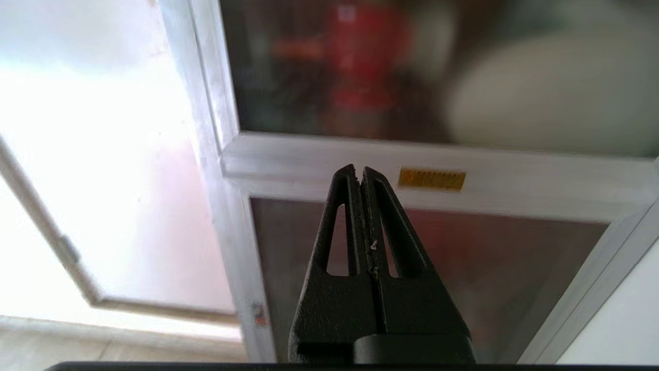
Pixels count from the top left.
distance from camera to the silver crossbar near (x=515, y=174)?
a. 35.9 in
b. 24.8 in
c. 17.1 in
c
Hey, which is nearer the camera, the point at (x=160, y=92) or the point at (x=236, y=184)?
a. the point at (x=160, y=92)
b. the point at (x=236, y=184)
b
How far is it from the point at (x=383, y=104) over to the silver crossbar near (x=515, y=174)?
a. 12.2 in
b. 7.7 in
b
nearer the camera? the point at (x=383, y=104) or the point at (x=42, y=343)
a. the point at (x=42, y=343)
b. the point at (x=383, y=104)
b
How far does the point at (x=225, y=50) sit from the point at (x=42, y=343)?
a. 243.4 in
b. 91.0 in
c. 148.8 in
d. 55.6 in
d
